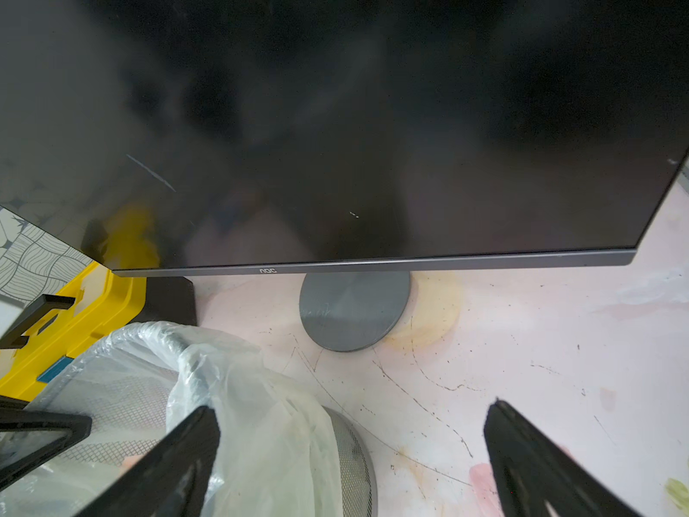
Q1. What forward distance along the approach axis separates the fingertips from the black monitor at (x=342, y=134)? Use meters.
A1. 0.113 meters.

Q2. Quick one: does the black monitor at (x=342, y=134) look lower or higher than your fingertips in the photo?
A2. Higher.

